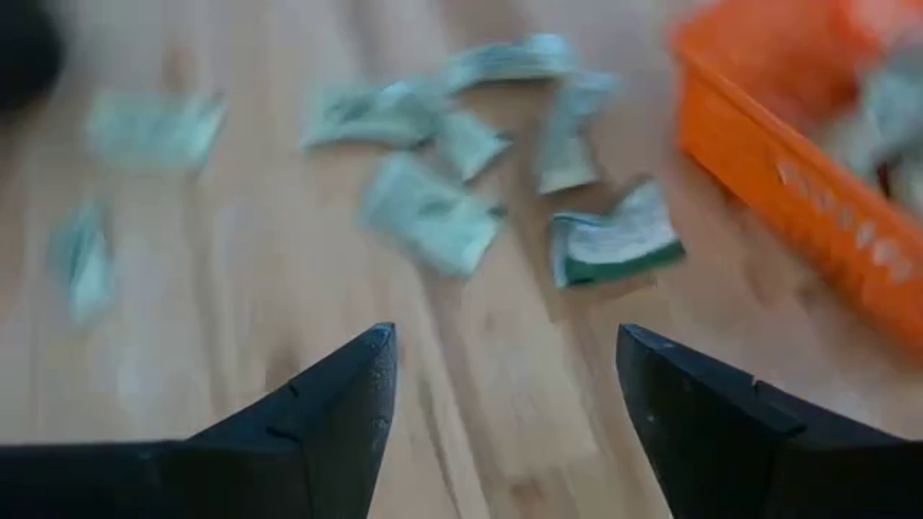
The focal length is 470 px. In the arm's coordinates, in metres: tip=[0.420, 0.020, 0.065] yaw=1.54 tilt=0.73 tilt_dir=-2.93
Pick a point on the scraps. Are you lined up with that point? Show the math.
Scraps: pixel (431, 209)
Where the gripper would land if it went straight down: (535, 375)
Gap right in the picture ~ -0.040 m
Gap up in the picture ~ 0.068 m
Picture right, in the arm's axes = (cos(yaw), sin(yaw)) = (cos(1.54), sin(1.54)) = (0.031, 1.000)
Picture up, in the arm's axes = (-sin(yaw), cos(yaw)) = (-1.000, 0.031)
Move = gap right * picture right + gap up * picture up = -0.040 * (0.031, 1.000) + 0.068 * (-1.000, 0.031) = (-0.069, -0.038) m
Goal = tip + move = (0.420, 0.020) + (-0.069, -0.038) = (0.351, -0.018) m
Length of the move = sqrt((-0.069)**2 + (-0.038)**2) = 0.079 m
Lined up (within 0.02 m)? 0.079 >= 0.02, so no
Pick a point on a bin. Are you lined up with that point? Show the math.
Bin: pixel (808, 159)
Where the gripper would land if it went straight down: (535, 375)
Gap right in the picture ~ 0.083 m
Gap up in the picture ~ 0.054 m
Picture right, in the arm's axes = (cos(yaw), sin(yaw)) = (cos(1.54), sin(1.54)) = (0.031, 1.000)
Picture up, in the arm's axes = (-sin(yaw), cos(yaw)) = (-1.000, 0.031)
Move = gap right * picture right + gap up * picture up = 0.083 * (0.031, 1.000) + 0.054 * (-1.000, 0.031) = (-0.051, 0.085) m
Goal = tip + move = (0.420, 0.020) + (-0.051, 0.085) = (0.369, 0.105) m
Length of the move = sqrt((-0.051)**2 + 0.085**2) = 0.099 m
Lined up (within 0.02 m)? 0.099 >= 0.02, so no
